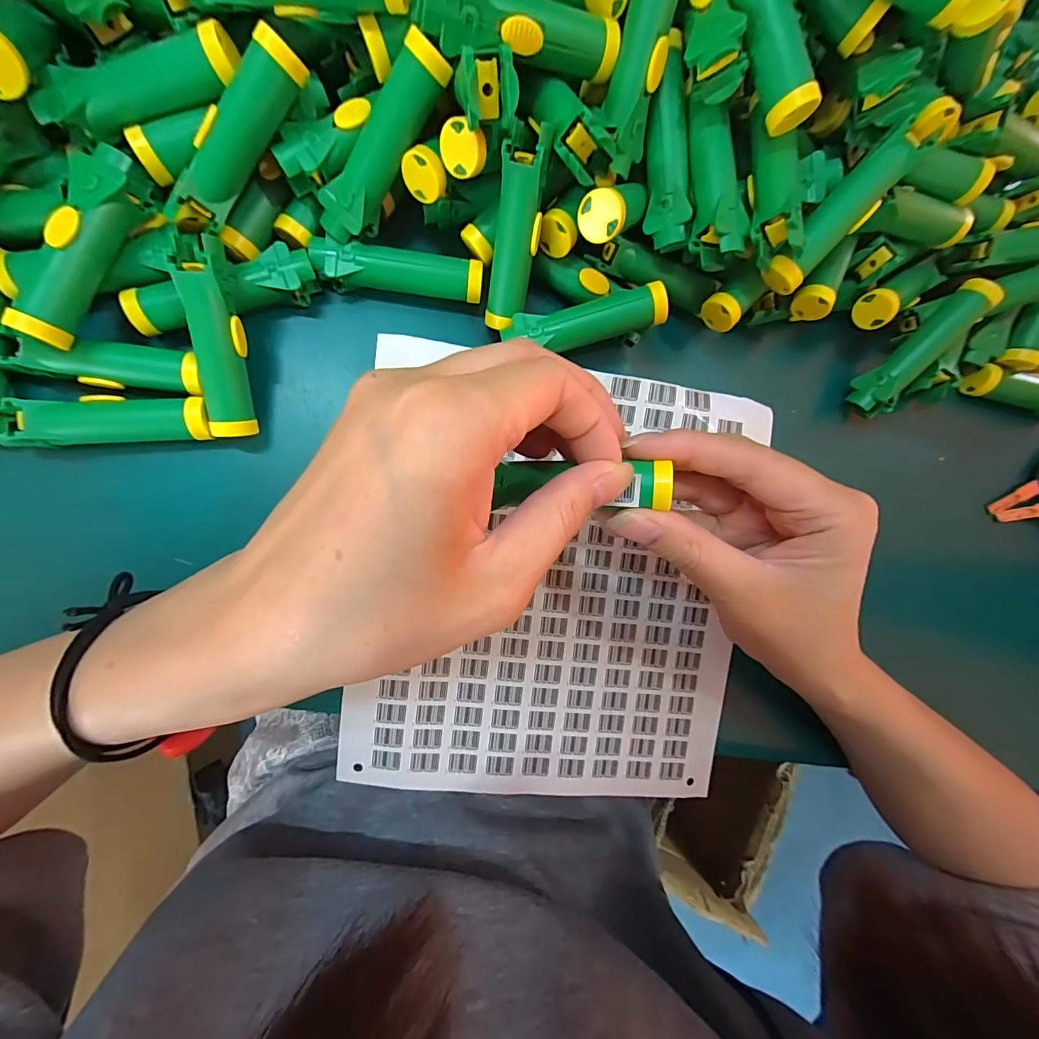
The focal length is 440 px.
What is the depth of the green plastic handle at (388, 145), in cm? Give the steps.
Opposite edges: (435, 46), (330, 236)
Real span: about 9.4 cm
Span in the image = sqrt((435 - 330)^2 + (236 - 46)^2) = 217 px
Distance from the camera = focal length * real span / span in the image = 440 * 9.4 / 217 = 19.1 cm
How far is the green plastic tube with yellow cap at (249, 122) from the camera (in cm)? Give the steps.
Opposite edges: (287, 43), (200, 215)
Real span: about 7.8 cm
Span in the image = sqrt((287 - 200)^2 + (215 - 43)^2) = 193 px
Distance from the camera = focal length * real span / span in the image = 440 * 7.8 / 193 = 17.8 cm
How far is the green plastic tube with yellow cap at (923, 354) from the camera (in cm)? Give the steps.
Opposite edges: (856, 409), (994, 282)
Real span: about 10.6 cm
Span in the image = sqrt((994 - 856)^2 + (409 - 282)^2) = 188 px
Distance from the camera = focal length * real span / span in the image = 440 * 10.6 / 188 = 24.8 cm
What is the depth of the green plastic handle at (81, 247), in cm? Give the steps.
Opposite edges: (120, 151), (16, 333)
Real span: about 8.4 cm
Span in the image = sqrt((120 - 16)^2 + (333 - 151)^2) = 210 px
Distance from the camera = focal length * real span / span in the image = 440 * 8.4 / 210 = 17.6 cm
